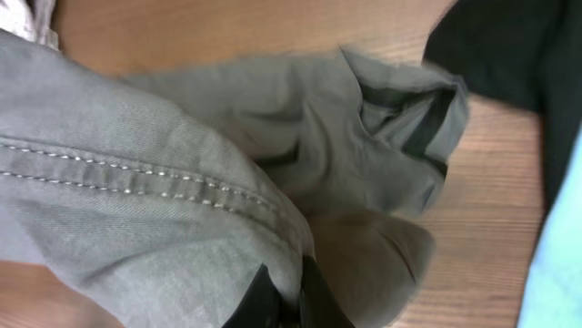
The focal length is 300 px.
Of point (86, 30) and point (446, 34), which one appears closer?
point (446, 34)

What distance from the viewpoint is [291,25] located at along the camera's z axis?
1.211 feet

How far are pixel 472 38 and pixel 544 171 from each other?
147mm

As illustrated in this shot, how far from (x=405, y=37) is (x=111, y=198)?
32.1 cm

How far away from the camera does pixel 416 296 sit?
0.33 meters

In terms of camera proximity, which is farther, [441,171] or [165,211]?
[441,171]

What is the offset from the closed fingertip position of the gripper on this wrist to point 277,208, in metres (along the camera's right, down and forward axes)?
(-0.004, -0.018, 0.014)

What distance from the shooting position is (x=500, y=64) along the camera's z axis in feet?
0.92

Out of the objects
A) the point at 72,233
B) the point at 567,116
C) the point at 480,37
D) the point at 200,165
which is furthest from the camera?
the point at 480,37

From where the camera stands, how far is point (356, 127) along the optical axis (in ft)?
1.11

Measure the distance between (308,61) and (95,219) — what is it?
0.29 meters

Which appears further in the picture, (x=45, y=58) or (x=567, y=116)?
(x=567, y=116)

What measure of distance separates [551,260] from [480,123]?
0.14 metres

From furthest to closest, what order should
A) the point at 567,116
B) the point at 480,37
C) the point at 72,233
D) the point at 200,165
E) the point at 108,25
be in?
the point at 108,25 > the point at 480,37 > the point at 567,116 > the point at 72,233 > the point at 200,165

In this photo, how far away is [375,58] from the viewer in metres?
0.34

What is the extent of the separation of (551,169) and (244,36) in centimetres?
37.1

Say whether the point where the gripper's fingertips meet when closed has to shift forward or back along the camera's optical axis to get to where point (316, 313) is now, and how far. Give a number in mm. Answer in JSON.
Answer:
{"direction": "back", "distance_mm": 37}

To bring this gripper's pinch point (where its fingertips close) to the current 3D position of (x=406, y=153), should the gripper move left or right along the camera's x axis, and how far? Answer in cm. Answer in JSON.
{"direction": "right", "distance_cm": 13.1}

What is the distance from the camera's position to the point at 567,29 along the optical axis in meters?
0.26

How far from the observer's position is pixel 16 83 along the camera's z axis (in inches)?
6.53

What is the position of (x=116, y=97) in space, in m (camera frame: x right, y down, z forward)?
(-0.084, -0.031, 0.143)

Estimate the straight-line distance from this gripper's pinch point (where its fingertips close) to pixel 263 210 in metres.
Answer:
0.02

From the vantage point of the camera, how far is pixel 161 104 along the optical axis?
13.5cm

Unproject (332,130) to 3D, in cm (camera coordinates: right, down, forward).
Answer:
(5.2, -3.7, 34.7)

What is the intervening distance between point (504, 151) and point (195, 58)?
0.40m

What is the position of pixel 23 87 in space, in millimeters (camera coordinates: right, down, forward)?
(-150, -42, 165)

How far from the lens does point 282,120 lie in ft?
1.20
